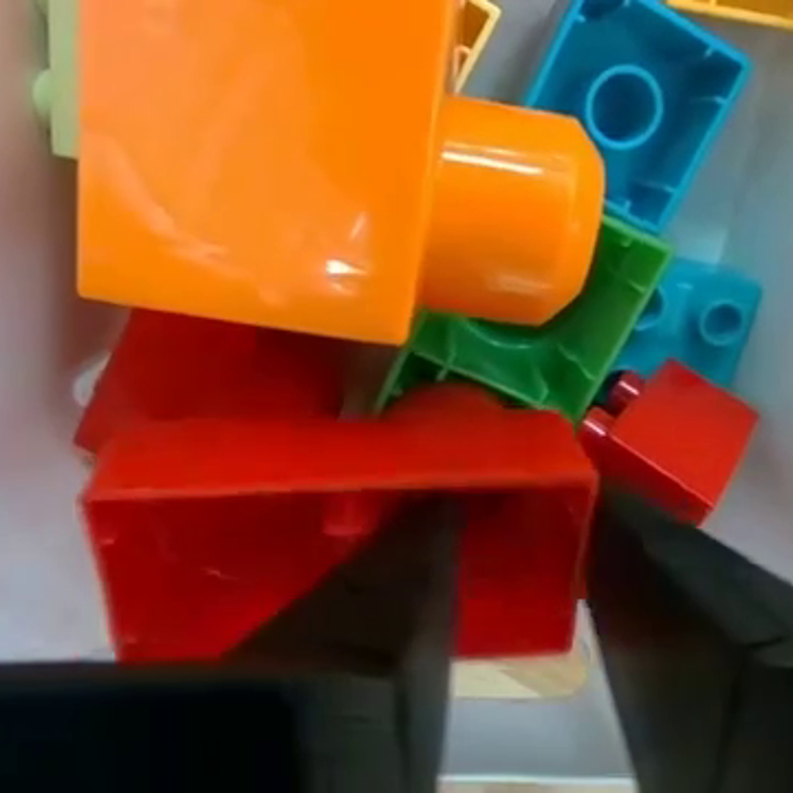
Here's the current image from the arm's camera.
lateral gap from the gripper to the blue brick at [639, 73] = right 0.020 m
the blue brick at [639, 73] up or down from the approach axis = up
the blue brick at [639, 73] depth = 0.121 m
